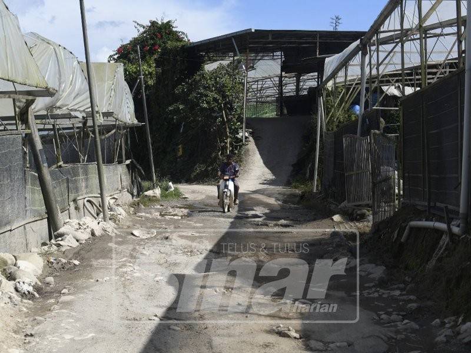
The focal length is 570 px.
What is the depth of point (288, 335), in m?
5.258
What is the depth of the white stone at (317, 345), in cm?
503.5
